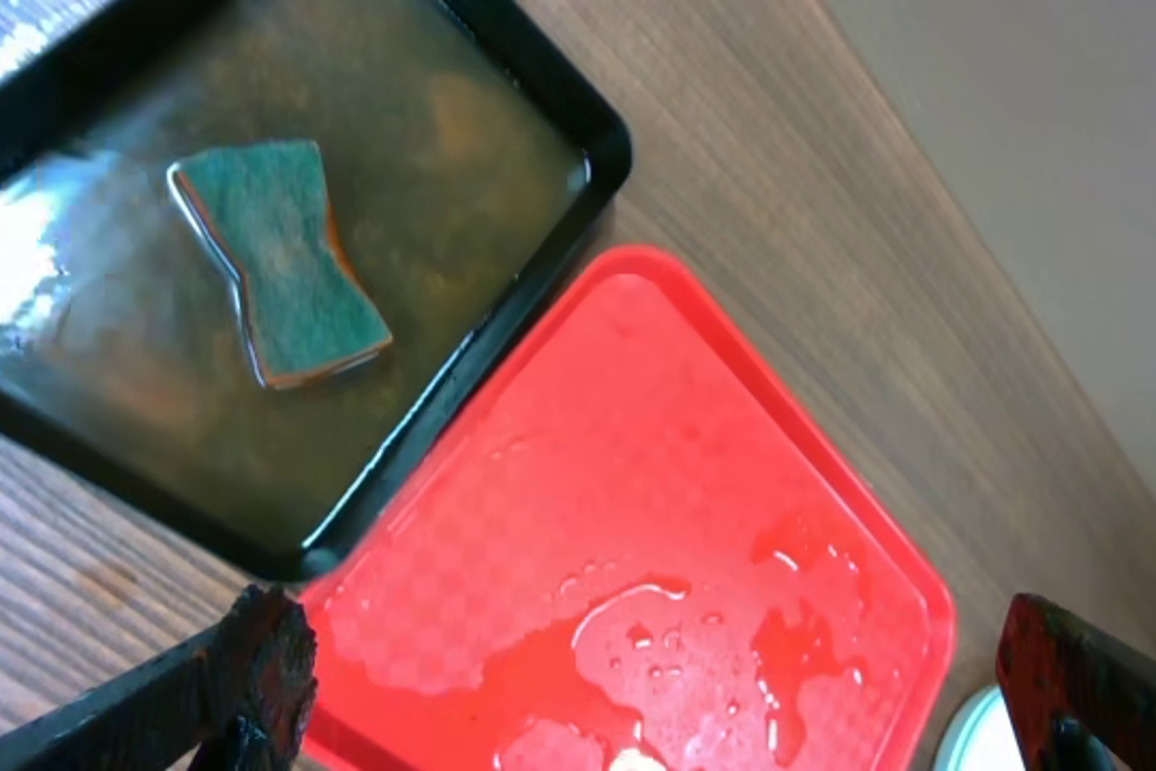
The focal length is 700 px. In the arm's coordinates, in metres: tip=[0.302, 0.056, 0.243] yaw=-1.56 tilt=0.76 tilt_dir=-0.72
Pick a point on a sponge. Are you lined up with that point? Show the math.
Sponge: at (285, 262)
Where the gripper would land if lowered straight down: (342, 500)
Gap right in the picture ≈ -0.030 m
Gap up in the picture ≈ 0.097 m
Picture right, in the arm's axes = (cos(yaw), sin(yaw)) = (cos(-1.56), sin(-1.56)) = (0.011, -1.000)
Picture up, in the arm's axes = (-sin(yaw), cos(yaw)) = (1.000, 0.011)
Move = gap right · picture right + gap up · picture up = -0.030 · (0.011, -1.000) + 0.097 · (1.000, 0.011) = (0.097, 0.031) m
Target = tip + move = (0.302, 0.056) + (0.097, 0.031) = (0.399, 0.087) m
Length of the move = √(0.097² + 0.031²) = 0.102 m
Lined up (within 0.02 m)? 0.102 ≥ 0.02, so no
